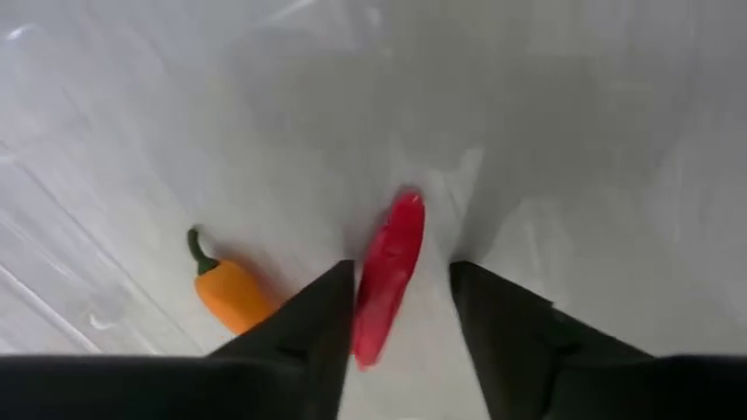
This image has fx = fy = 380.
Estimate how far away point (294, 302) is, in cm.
7.6
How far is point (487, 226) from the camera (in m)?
0.092
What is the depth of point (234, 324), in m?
0.109
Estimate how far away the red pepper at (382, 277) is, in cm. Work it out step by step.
Physical size ≈ 1.2 cm
Opposite edges: (362, 272), (407, 284)
Size in pixels = sqrt((407 - 362)^2 + (284 - 272)^2) = 47 px
Depth = focal length * physical size / size in pixels = 380 * 1.2 / 47 = 9.7 cm
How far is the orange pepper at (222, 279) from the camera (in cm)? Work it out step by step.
Physical size ≈ 1.4 cm
Opposite edges: (202, 300), (238, 264)
Size in pixels = sqrt((238 - 202)^2 + (300 - 264)^2) = 51 px
Depth = focal length * physical size / size in pixels = 380 * 1.4 / 51 = 10.4 cm
